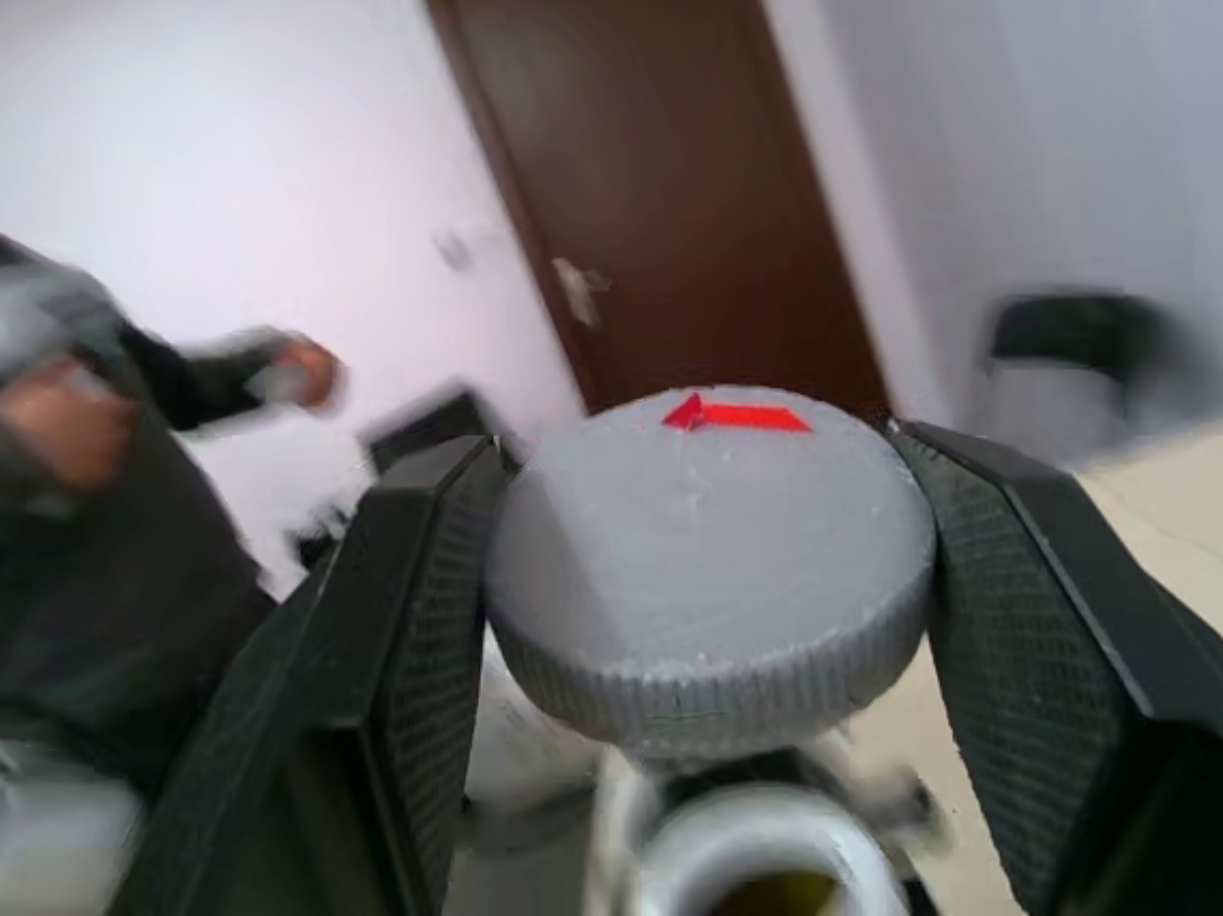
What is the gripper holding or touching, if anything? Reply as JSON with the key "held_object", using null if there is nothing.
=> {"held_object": "round grey lid"}
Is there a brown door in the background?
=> Yes, there is.
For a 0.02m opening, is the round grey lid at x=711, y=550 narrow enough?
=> No.
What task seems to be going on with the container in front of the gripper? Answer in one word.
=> Unscrewing
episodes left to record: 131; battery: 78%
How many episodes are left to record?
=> 131 episodes
